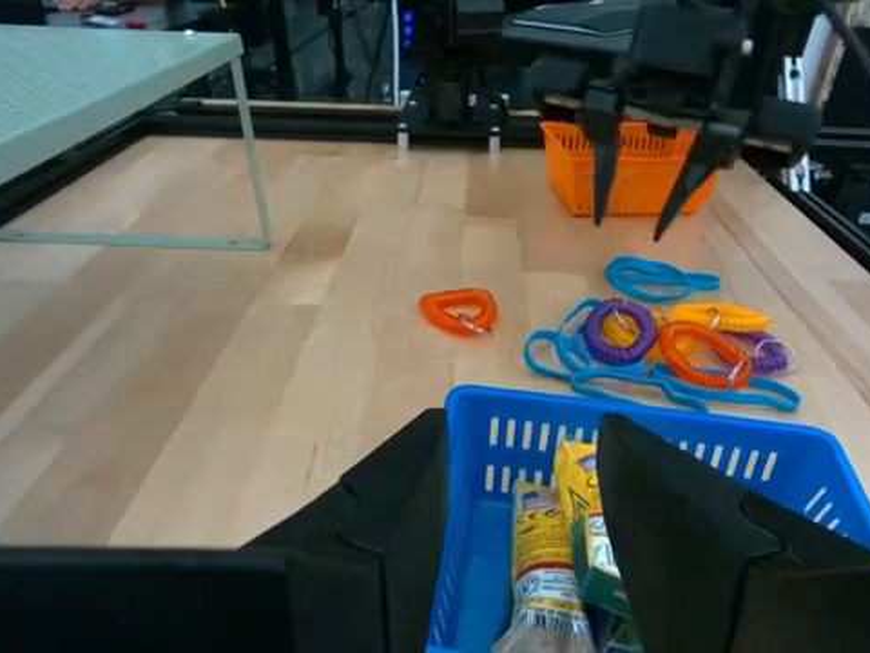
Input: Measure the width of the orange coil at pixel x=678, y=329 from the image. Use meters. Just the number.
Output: 0.054
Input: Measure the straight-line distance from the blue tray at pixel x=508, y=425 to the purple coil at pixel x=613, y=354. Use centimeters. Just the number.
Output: 12.5
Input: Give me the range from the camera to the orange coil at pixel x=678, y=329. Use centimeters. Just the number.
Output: 36.2
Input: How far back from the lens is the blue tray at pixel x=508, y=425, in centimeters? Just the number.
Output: 24.8
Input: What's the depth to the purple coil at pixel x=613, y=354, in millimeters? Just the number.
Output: 349
